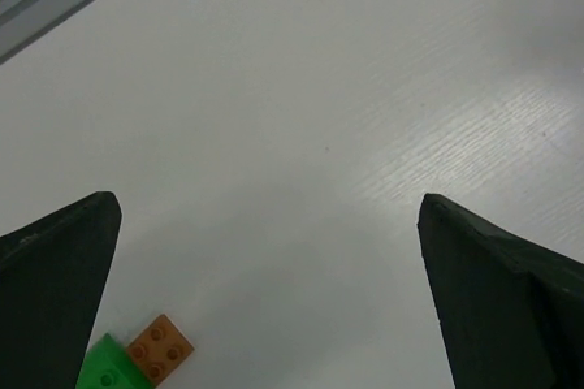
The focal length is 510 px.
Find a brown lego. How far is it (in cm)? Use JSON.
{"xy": [160, 345], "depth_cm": 32.3}
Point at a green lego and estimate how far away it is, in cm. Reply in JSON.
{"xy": [111, 384], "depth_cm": 30.1}
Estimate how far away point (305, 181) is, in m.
0.33
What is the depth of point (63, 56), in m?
0.36
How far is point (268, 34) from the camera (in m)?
0.35
